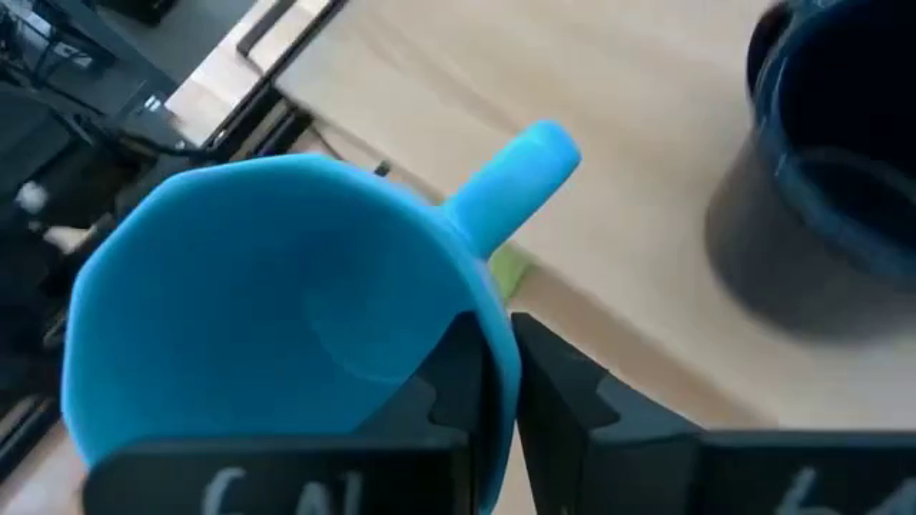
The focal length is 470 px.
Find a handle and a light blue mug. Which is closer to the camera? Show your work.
Handle: at (510, 188), depth: about 10.7 cm
Light blue mug: at (278, 285), depth: about 13.5 cm
Compare the depths: 10.7 < 13.5
Answer: handle
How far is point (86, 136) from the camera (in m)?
0.325
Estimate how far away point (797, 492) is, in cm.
3.6
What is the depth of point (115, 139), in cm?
34.2
